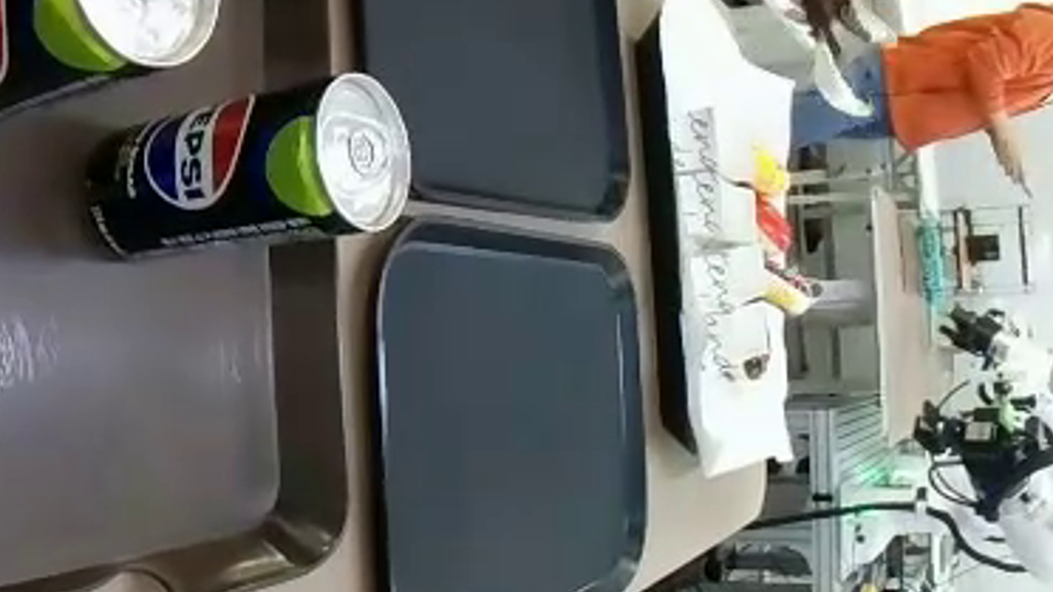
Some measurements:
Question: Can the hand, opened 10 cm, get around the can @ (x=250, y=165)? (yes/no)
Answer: Yes

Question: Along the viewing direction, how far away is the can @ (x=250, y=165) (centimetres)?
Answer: 31.5 cm, roughly.

